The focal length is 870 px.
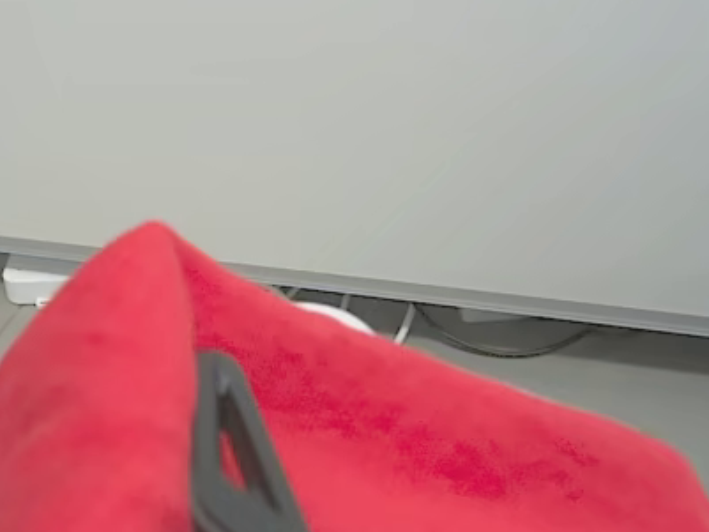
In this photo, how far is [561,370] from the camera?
80.9 cm

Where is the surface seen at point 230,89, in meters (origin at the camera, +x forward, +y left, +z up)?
(0.685, 0.099, 0.139)

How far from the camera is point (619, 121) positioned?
0.654 meters

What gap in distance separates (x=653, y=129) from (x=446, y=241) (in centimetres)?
17.2

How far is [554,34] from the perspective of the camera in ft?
2.049

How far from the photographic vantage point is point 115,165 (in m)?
0.749

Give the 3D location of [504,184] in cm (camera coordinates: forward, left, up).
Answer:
(69.9, -11.0, 6.1)

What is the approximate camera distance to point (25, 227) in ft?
2.667

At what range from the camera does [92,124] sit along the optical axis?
72.7 cm

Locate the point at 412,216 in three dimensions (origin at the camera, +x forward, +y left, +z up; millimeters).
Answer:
(732, -44, 39)

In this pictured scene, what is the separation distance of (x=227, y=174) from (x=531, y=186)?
9.55 inches

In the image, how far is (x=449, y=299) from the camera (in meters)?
0.777

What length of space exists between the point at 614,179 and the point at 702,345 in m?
0.234

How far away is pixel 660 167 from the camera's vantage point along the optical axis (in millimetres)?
671

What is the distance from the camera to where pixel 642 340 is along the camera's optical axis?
0.838 metres
